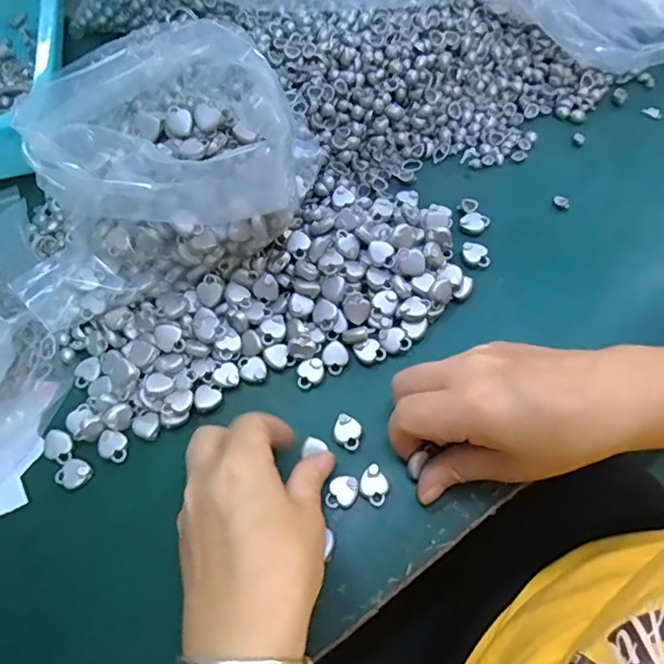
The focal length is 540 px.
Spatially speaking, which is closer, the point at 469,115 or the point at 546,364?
the point at 546,364

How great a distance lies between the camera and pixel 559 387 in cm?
25.7

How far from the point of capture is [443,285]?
0.341 m

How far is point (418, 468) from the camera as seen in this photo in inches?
11.69

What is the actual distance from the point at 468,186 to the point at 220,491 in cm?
27.9

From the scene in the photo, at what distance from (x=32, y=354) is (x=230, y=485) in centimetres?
19.3

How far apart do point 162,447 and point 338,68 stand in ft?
0.975

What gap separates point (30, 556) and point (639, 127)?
0.501 m

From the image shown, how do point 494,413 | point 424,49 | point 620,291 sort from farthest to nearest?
point 424,49
point 620,291
point 494,413

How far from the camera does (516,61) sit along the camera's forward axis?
426mm

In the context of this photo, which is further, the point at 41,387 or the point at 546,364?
the point at 41,387

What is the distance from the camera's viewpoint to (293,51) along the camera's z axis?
15.83 inches

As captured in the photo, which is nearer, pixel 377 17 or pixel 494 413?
pixel 494 413

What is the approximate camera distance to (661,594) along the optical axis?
0.212m

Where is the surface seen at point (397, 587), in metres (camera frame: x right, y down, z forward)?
(0.035, 0.135, 0.284)

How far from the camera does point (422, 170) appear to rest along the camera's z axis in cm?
40.4

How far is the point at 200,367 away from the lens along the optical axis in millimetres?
337

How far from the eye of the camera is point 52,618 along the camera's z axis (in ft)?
0.932

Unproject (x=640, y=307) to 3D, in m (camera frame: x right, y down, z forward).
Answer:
(0.203, -0.016, 0.354)

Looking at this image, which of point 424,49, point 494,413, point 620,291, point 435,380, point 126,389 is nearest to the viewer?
point 494,413

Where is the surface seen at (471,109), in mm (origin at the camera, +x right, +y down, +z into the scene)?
(109, -173, 419)

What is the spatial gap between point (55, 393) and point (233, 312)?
123 millimetres

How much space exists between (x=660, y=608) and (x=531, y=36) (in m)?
0.419
